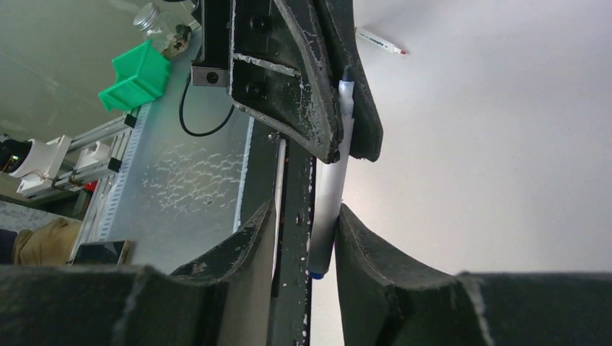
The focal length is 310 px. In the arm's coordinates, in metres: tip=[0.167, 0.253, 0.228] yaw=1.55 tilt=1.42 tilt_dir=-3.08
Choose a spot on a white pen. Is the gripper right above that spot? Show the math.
White pen: pixel (372, 37)
Spot straight below the gripper: (407, 280)
Error right in the picture ≈ 0.006 m (as if seen from straight overhead; perspective puts the point's pixel left of the landing spot)
Error up in the picture ≈ 0.357 m
Picture right, in the arm's axes = (cos(yaw), sin(yaw)) = (cos(1.55), sin(1.55)) = (0.021, 1.000)
Picture up, in the arm's axes = (-sin(yaw), cos(yaw)) = (-1.000, 0.021)
Move = error right × picture right + error up × picture up = 0.006 × (0.021, 1.000) + 0.357 × (-1.000, 0.021) = (-0.357, 0.013) m
Goal = tip + move = (0.167, 0.253) + (-0.357, 0.013) = (-0.190, 0.266) m
Length of the move = √((-0.357)² + 0.013²) = 0.357 m
Lined up (within 0.02 m)? 0.357 ≥ 0.02, so no
